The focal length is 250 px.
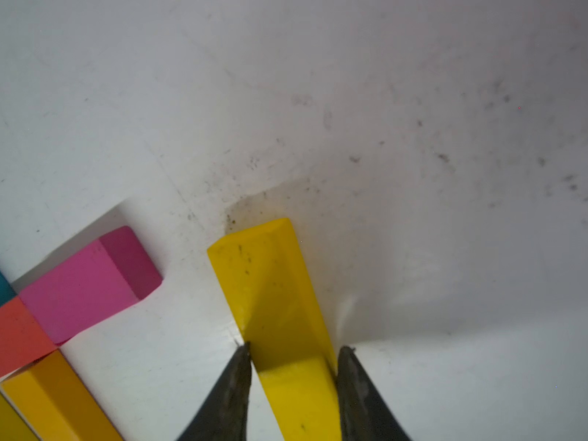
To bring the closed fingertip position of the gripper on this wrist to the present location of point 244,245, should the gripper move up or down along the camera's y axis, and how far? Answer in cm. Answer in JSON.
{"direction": "up", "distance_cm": 4.3}

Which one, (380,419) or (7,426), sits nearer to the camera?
(380,419)

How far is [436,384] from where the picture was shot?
102 mm

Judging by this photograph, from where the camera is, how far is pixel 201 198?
0.312 feet

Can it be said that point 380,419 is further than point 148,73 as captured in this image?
No

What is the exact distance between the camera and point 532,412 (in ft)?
0.323

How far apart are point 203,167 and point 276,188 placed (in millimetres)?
29

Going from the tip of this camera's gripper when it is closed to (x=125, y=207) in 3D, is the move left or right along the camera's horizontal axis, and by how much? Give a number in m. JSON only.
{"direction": "left", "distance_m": 0.068}

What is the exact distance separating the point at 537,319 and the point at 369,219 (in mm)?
66

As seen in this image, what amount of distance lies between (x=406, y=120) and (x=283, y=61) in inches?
1.66

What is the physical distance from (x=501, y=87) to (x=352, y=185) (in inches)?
1.88

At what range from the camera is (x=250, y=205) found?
9.3 cm

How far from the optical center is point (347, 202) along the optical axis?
0.088 meters

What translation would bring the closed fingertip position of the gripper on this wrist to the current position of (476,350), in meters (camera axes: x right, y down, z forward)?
(0.071, -0.005, 0.000)

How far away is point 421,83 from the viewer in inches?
2.95

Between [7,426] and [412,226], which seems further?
[7,426]

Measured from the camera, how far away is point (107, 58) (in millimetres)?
85

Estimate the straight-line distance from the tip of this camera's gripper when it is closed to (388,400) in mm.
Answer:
50

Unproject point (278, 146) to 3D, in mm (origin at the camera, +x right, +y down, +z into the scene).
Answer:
(-6, -24, 86)

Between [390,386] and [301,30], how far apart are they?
12.9 centimetres

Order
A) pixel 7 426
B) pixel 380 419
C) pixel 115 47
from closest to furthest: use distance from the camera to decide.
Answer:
pixel 380 419 < pixel 115 47 < pixel 7 426

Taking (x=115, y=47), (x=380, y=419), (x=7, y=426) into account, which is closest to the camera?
(x=380, y=419)

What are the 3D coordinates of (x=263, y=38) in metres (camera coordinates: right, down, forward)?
(-0.010, -0.054, 0.078)

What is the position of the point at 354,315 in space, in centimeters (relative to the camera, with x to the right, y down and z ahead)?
(2.4, 3.5, 9.9)

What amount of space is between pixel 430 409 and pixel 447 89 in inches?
4.52

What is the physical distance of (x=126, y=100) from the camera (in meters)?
0.089

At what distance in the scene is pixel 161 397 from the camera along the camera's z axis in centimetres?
13.0
